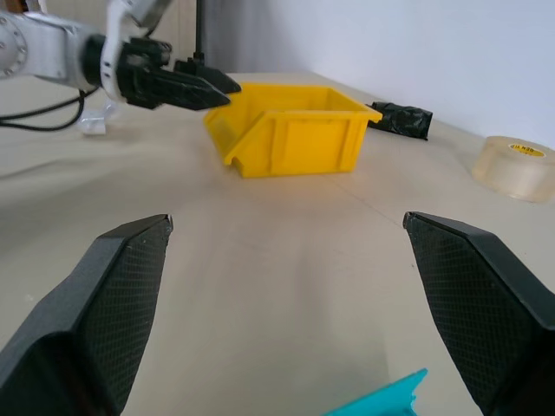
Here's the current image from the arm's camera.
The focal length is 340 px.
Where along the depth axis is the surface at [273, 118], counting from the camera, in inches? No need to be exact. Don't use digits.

fourteen inches

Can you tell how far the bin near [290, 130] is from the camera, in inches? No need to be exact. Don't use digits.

fifteen inches

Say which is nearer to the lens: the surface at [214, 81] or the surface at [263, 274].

the surface at [263, 274]

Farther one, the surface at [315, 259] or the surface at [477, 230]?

the surface at [315, 259]

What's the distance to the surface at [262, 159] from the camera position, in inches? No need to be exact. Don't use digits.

sixteen inches

